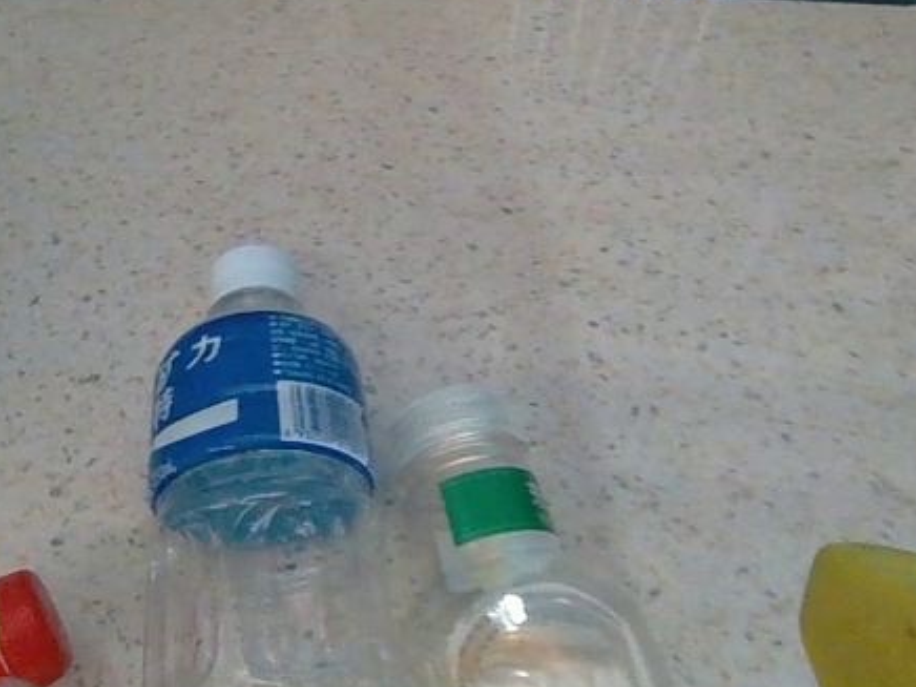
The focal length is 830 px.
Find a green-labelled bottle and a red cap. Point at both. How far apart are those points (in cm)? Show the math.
Green-labelled bottle: pixel (494, 505), depth ≈ 21.7 cm
Red cap: pixel (26, 627), depth ≈ 20.2 cm
Difference in the image plane ≈ 12.1 cm
Depth difference = 21.7 - 20.2 = 1.5 cm
Distance = √(difference in the image plane² + depth difference²) = √(12.1² + 1.5²) = 12.2 cm
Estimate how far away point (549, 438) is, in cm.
28.4
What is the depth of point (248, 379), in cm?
22.3
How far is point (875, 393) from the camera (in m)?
0.297
